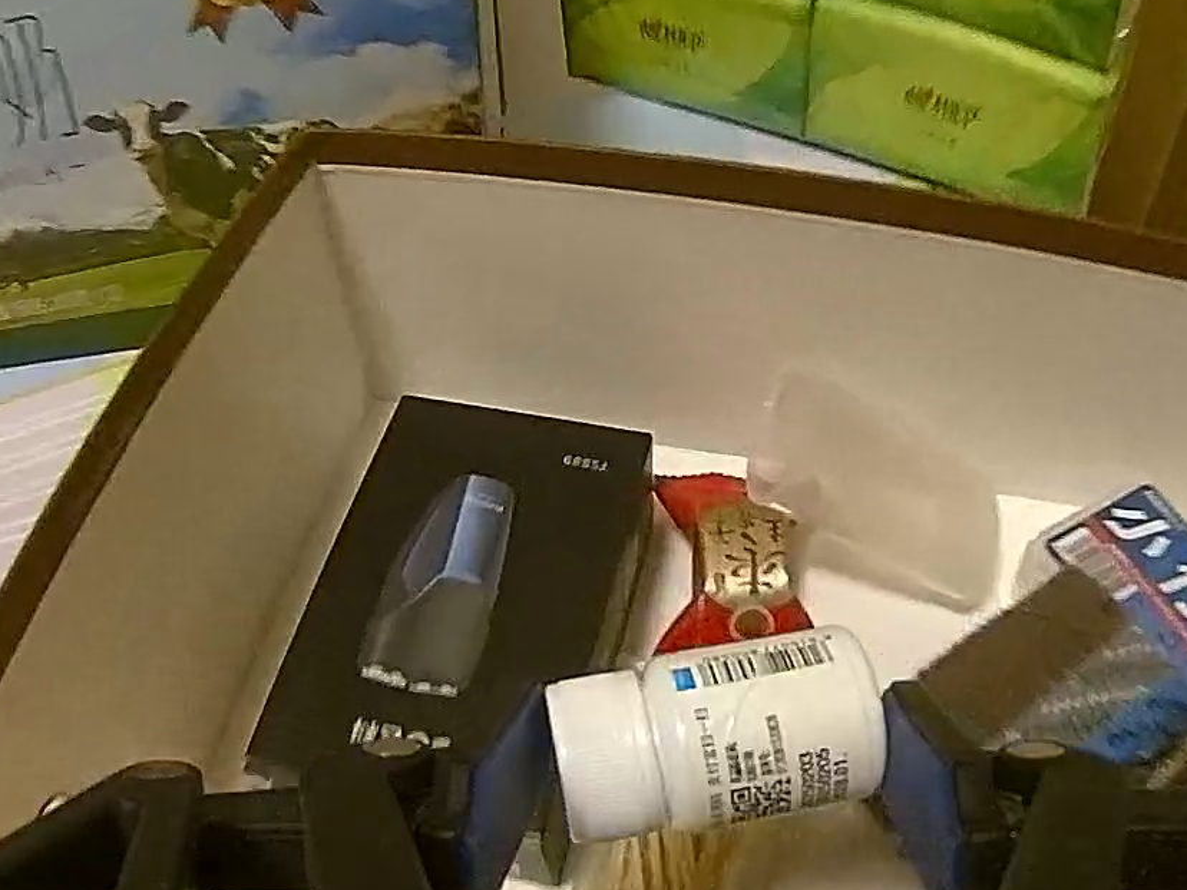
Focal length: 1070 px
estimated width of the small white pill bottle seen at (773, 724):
24 mm.
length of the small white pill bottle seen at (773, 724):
44 mm.
